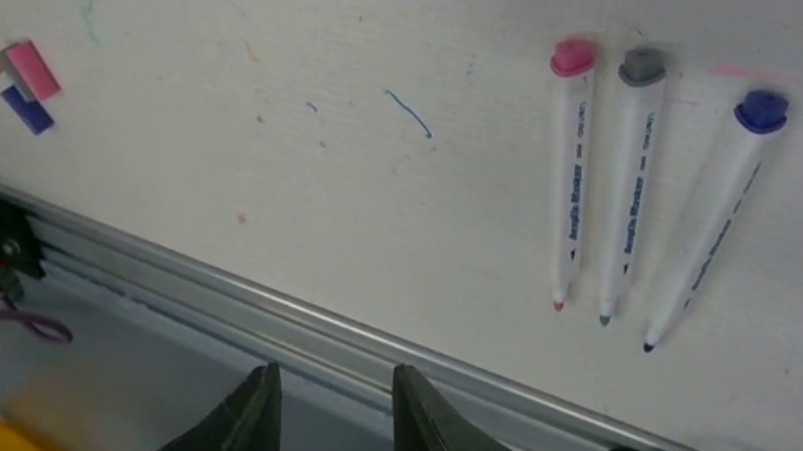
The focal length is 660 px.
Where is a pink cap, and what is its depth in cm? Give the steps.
Pixel: (573, 54)
Endpoints: (552, 58), (595, 58)
Size in pixels = 595 - 552 = 43 px
Actual size ≈ 1.3 cm
Depth = focal length * actual size / size in pixels = 660 * 1.3 / 43 = 20.0 cm
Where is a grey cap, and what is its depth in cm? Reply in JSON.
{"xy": [645, 62], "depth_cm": 18.3}
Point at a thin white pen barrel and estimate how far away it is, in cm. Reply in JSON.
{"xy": [637, 104], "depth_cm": 18.9}
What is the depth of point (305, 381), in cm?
41.3
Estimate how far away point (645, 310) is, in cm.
24.6
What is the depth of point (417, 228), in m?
0.282
